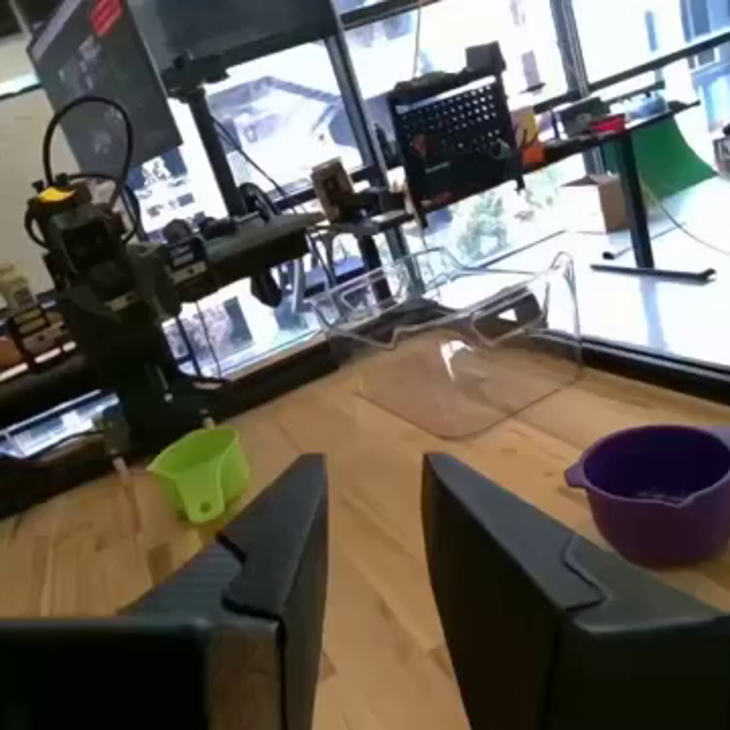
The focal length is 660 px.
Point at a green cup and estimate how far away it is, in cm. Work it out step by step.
Location: (199, 469)
Edges: (168, 499), (240, 451)
Apparent size = √((240 - 168)² + (499 - 451)²) = 87 px
Actual size ≈ 7.3 cm
Distance from the camera = focal length × actual size / apparent size = 660 × 7.3 / 87 = 55.4 cm
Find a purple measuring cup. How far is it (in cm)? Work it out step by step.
Location: (660, 473)
Edges: (726, 428), (726, 544)
Apparent size = 544 - 428 = 116 px
Actual size ≈ 6.0 cm
Distance from the camera = focal length × actual size / apparent size = 660 × 6.0 / 116 = 34.1 cm
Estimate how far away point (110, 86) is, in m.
1.214
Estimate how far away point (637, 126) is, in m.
2.646
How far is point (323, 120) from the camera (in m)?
3.560
